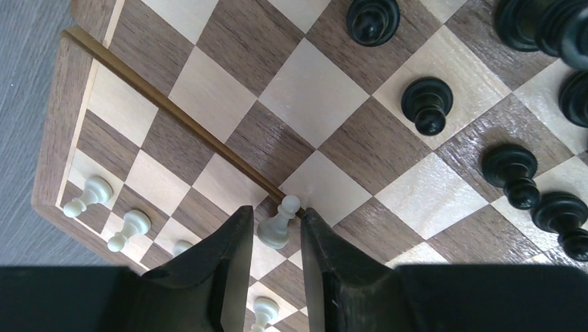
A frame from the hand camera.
Seen from the camera, the spot at x=256, y=161 lies at a depth of 14.2 centimeters.
Measured from the camera, the spot at x=282, y=311 is 19.5 centimeters away.
In this photo, of the spot at x=293, y=121 and the spot at x=341, y=256, the more distant one is the spot at x=293, y=121.
From the viewpoint of this photo, the spot at x=341, y=25 is 10.7 centimeters away.
Measured from the camera, the spot at x=542, y=155 is 11.2 centimeters away.
The camera's distance to the spot at x=88, y=27 comes out to 13.1 centimeters.
